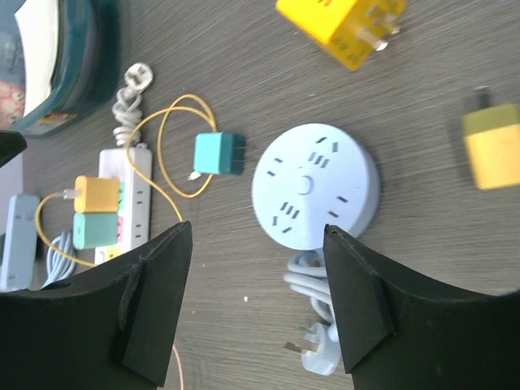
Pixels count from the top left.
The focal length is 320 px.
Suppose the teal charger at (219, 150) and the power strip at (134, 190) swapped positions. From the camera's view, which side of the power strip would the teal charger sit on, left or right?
left

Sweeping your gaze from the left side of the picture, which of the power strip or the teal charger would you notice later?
the teal charger

